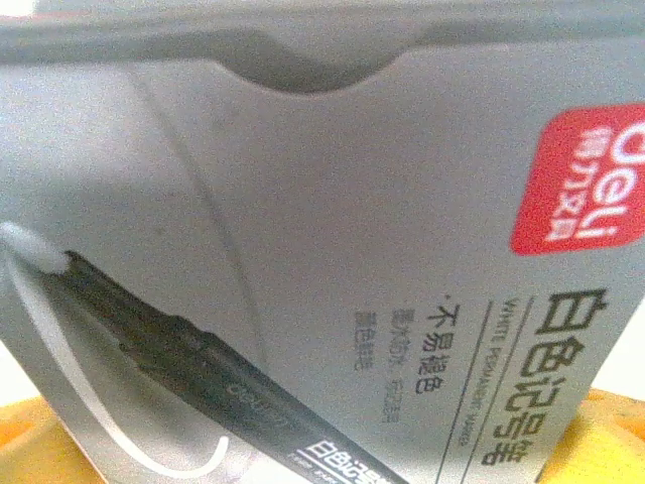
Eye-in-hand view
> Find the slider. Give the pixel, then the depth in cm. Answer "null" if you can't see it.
null
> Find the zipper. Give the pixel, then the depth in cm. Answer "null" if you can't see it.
null
